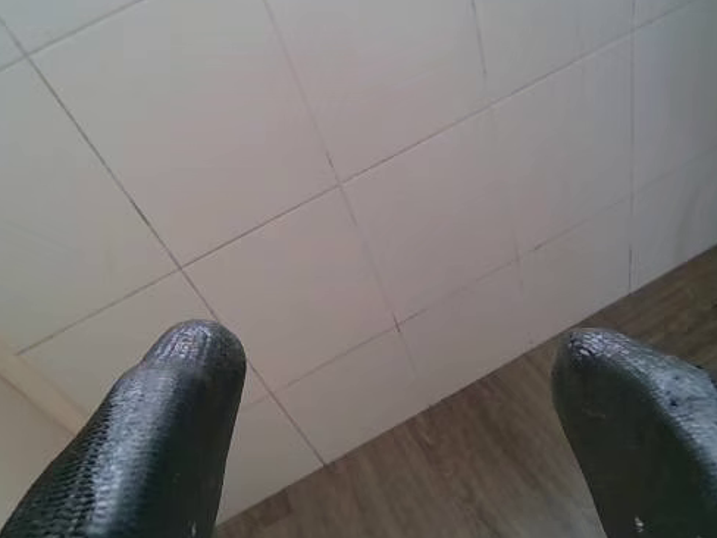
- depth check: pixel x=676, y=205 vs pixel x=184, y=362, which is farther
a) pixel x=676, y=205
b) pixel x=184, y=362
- a
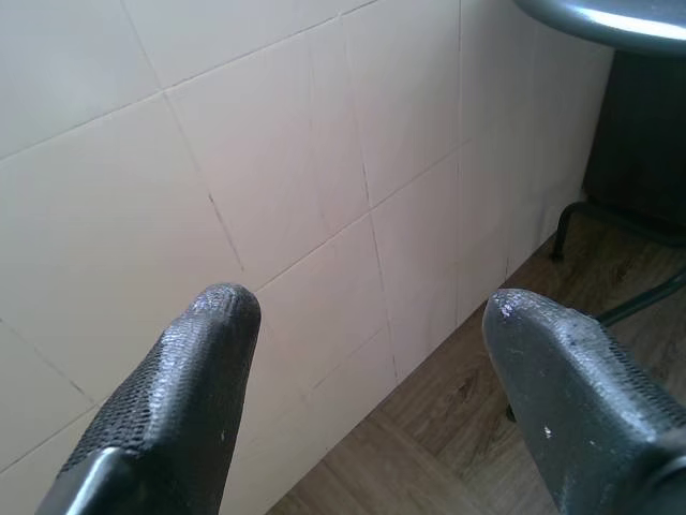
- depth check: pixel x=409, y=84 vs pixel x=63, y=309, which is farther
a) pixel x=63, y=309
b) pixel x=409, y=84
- b
